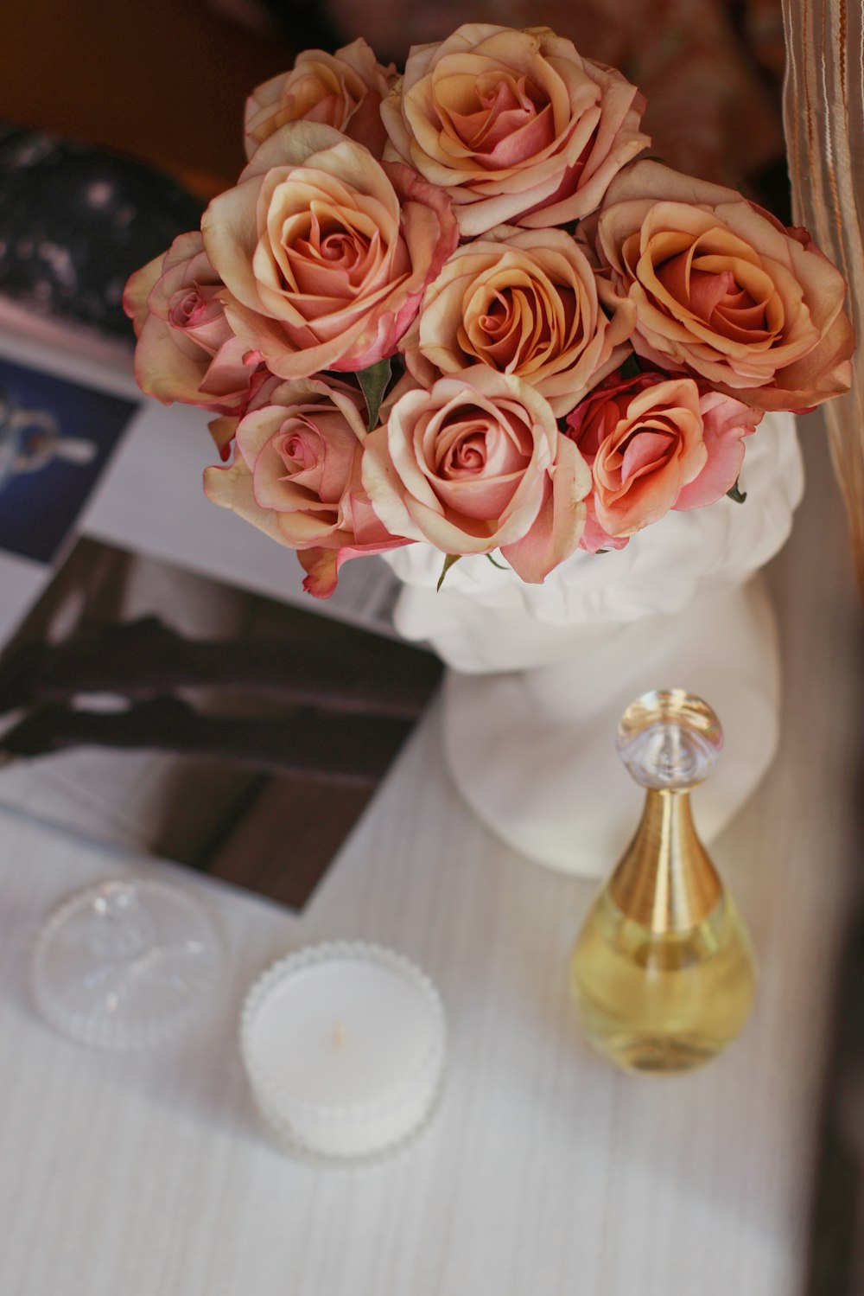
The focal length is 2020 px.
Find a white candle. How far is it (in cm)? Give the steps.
Position in the image: (345, 1049)
Edge pixels: (337, 945), (350, 1155)
Apparent size = sqrt((350 - 337)**2 + (1155 - 945)**2) = 210 px
Real size ~ 7.5 cm
Distance from the camera = focal length * real size / apparent size = 2020 * 7.5 / 210 = 72.1 cm
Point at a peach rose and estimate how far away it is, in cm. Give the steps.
Position in the image: (513, 124)
Edge pixels: (384, 101), (638, 150)
Apparent size = sqrt((638 - 384)**2 + (150 - 101)**2) = 259 px
Real size ~ 7.6 cm
Distance from the camera = focal length * real size / apparent size = 2020 * 7.6 / 259 = 59.3 cm
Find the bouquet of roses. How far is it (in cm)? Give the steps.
Position in the image: (477, 314)
Edge pixels: (124, 298), (850, 329)
Apparent size = sqrt((850 - 124)**2 + (329 - 298)**2) = 727 px
Real size ~ 21.1 cm
Distance from the camera = focal length * real size / apparent size = 2020 * 21.1 / 727 = 58.6 cm
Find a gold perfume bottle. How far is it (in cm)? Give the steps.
Position in the image: (664, 910)
Edge pixels: (659, 1070), (670, 690)
Apparent size = sqrt((670 - 659)**2 + (1070 - 690)**2) = 380 px
Real size ~ 13.5 cm
Distance from the camera = focal length * real size / apparent size = 2020 * 13.5 / 380 = 71.8 cm
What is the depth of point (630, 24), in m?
0.984
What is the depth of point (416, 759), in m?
0.845
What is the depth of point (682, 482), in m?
0.582
